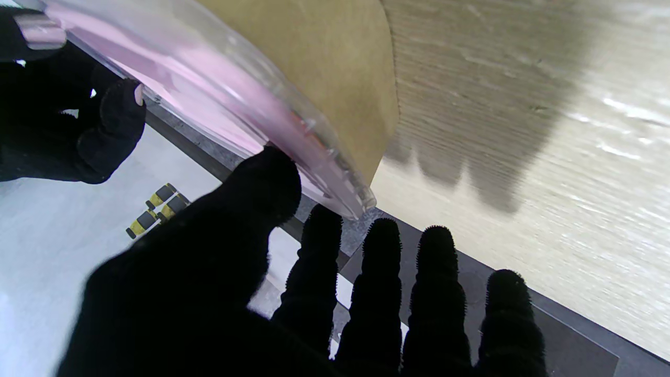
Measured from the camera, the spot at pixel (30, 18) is 12cm away.
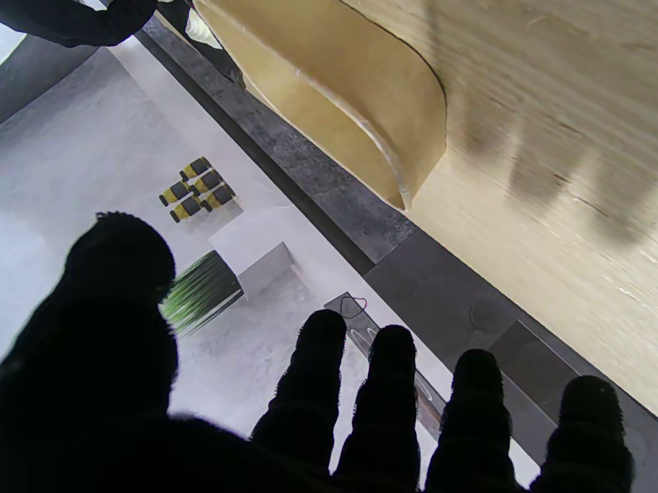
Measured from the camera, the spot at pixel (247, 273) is 52cm away.
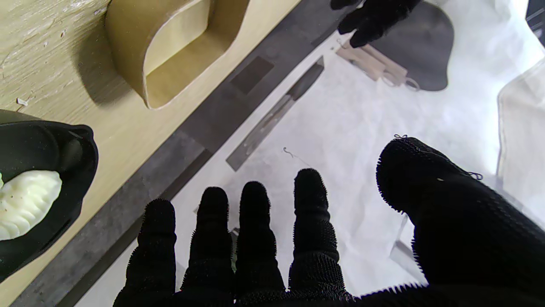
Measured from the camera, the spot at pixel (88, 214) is 39cm away.
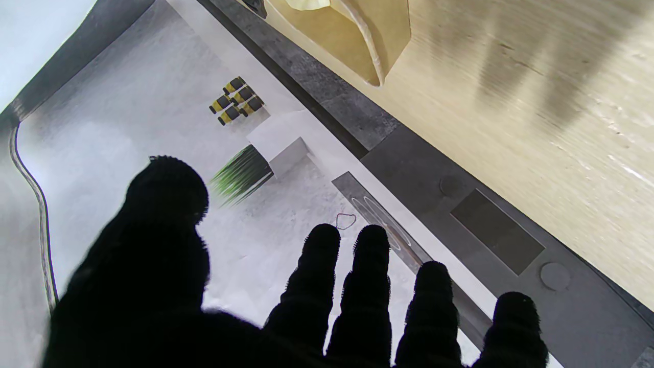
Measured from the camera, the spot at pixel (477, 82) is 22cm away.
